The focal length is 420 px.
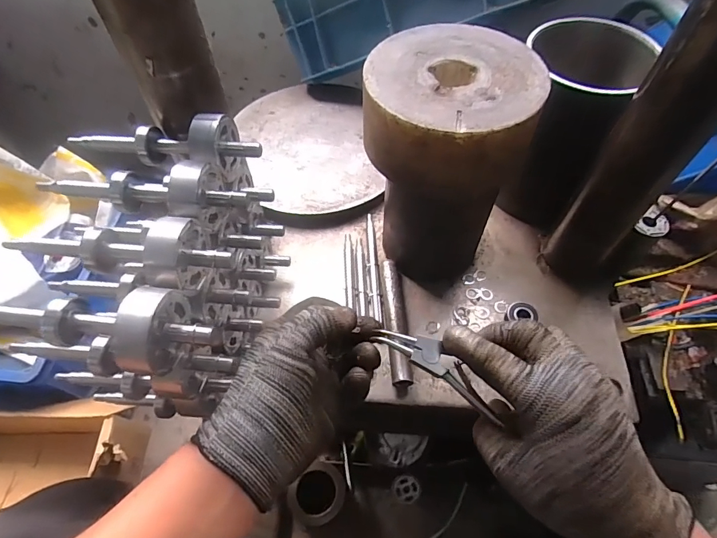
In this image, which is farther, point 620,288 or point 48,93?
point 48,93

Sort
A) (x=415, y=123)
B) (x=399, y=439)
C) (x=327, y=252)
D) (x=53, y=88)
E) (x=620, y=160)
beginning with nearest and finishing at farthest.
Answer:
(x=415, y=123) < (x=620, y=160) < (x=327, y=252) < (x=399, y=439) < (x=53, y=88)

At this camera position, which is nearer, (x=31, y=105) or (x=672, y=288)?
(x=672, y=288)

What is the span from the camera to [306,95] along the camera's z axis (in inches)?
25.07

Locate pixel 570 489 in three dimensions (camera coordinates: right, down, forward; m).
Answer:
(0.121, 0.126, 0.238)

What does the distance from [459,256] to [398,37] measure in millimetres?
227

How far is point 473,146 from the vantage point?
306 millimetres

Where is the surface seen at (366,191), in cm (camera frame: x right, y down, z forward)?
(1.0, -9.9, 53.3)

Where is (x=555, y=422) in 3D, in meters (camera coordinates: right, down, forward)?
(0.116, 0.090, 0.245)

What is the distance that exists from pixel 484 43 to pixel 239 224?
0.870ft

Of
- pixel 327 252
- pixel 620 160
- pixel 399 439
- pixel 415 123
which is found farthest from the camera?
pixel 399 439

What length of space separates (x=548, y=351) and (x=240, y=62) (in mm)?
925

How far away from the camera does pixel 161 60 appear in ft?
0.980

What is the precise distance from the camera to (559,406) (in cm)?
24.5

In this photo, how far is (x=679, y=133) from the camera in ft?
1.069

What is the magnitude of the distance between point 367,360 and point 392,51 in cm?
25.8

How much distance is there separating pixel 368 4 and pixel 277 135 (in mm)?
211

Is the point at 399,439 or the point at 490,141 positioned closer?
the point at 490,141

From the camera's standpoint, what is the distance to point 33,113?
103.7 cm

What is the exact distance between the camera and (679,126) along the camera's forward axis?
321 millimetres

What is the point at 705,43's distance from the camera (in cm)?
27.1

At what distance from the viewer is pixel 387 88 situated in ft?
1.071

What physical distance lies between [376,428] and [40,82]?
112.5 cm
